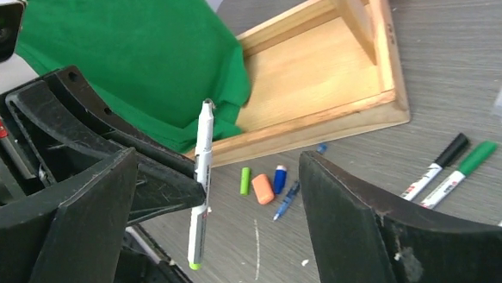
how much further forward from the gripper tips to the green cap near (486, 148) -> approximately 104 millimeters
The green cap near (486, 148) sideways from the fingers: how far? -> right: 261 millimeters
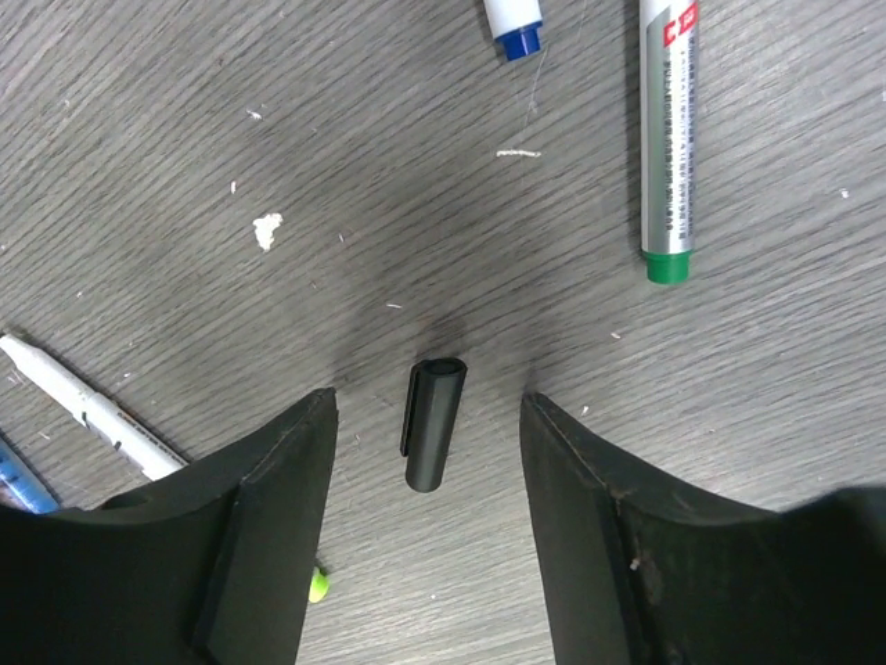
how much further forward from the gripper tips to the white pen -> approximately 7 millimeters
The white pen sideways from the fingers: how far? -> left: 104 millimeters
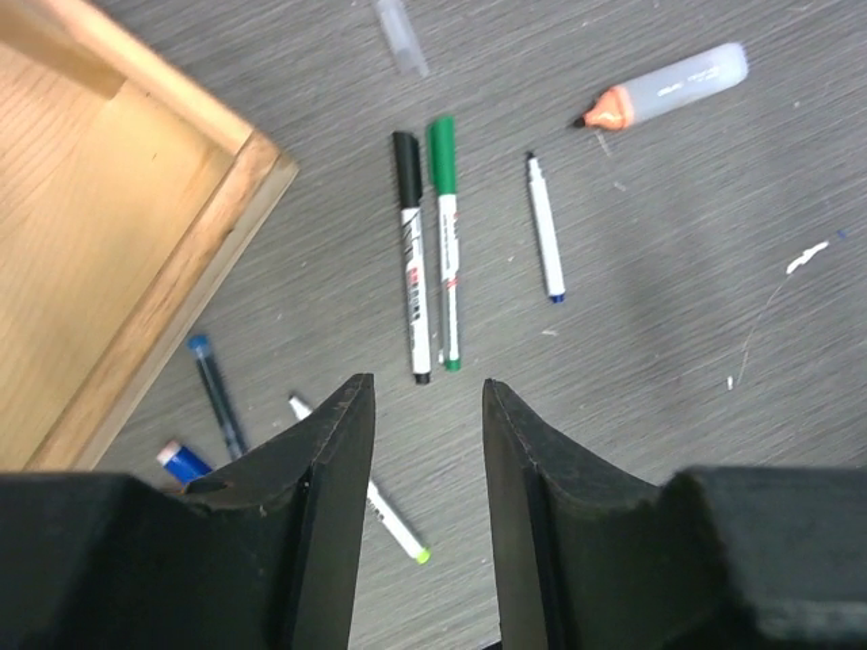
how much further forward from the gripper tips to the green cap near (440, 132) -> approximately 182 millimeters
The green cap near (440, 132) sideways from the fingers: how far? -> right: 5 millimeters
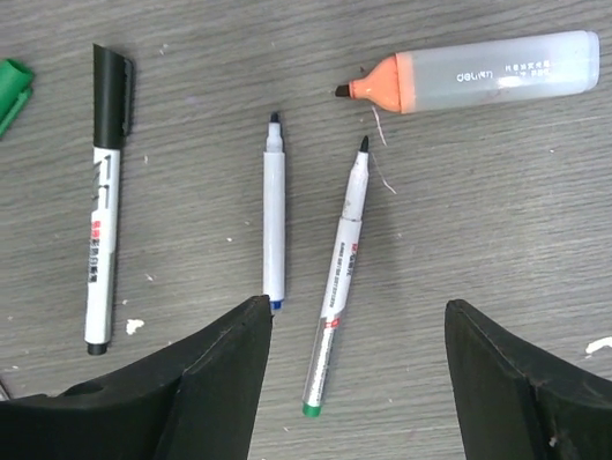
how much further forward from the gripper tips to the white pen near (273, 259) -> approximately 47 millimeters
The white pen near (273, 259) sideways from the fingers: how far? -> left: 38 millimeters
